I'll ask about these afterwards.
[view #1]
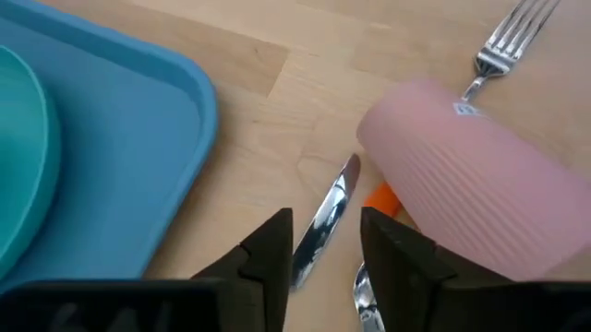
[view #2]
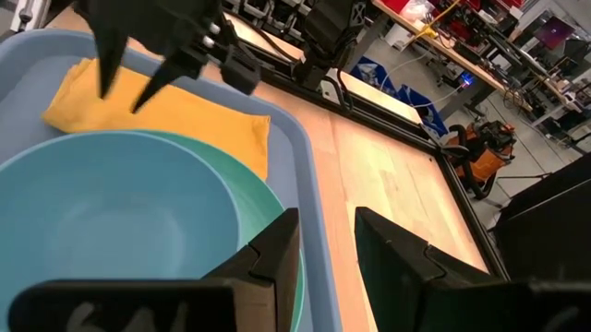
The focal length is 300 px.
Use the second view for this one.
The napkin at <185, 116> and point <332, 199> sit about 227 mm from each other.
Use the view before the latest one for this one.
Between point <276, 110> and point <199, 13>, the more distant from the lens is point <199, 13>.
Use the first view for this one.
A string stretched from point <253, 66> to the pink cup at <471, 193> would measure 201 mm.
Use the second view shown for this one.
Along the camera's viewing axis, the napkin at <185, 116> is 371 mm out.
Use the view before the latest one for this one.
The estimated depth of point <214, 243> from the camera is 225 mm.
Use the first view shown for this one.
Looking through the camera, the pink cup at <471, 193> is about 146 mm away.
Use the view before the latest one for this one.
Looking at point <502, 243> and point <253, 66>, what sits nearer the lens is point <502, 243>.
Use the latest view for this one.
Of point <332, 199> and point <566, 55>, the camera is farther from point <566, 55>.
